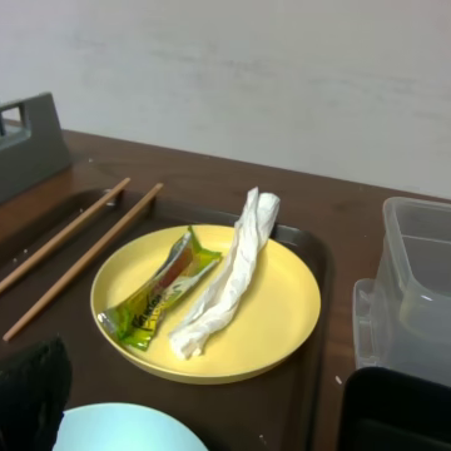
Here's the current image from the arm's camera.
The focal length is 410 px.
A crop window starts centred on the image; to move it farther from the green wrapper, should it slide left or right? right
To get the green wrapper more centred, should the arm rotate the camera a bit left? yes
